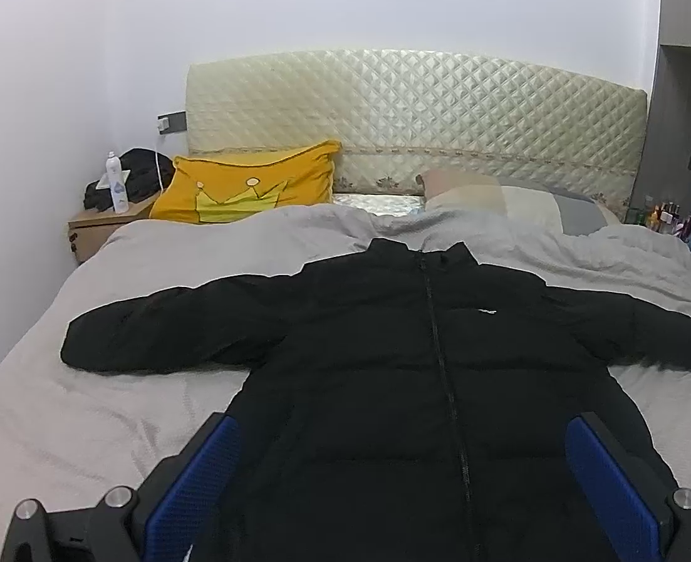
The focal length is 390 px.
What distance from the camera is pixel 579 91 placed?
101.6cm

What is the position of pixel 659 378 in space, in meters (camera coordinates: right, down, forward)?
(0.532, 0.163, 0.481)

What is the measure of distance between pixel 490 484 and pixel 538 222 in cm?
81.5

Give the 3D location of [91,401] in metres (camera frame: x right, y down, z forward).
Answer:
(-0.421, 0.181, 0.503)

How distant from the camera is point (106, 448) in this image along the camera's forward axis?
426 millimetres

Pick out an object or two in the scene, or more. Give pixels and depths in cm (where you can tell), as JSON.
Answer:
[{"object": "bed", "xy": [31, 431]}, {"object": "black puffer jacket", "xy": [438, 412], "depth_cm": 42.3}, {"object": "quilted headboard", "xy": [419, 118], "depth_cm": 118.4}]

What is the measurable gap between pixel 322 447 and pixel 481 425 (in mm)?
182

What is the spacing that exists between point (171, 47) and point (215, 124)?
16.80 inches

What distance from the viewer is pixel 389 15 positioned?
107.6cm

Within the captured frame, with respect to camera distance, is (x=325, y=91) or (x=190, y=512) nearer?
(x=190, y=512)

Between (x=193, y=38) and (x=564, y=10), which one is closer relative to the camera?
(x=564, y=10)

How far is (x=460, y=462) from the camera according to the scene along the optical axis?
13.97 inches

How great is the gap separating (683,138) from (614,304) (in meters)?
1.093

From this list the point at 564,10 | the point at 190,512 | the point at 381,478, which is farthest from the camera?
the point at 564,10

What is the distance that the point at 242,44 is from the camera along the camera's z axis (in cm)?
118.9

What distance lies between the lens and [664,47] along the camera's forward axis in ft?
2.762

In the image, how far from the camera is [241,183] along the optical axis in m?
1.173

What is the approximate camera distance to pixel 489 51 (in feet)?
3.545
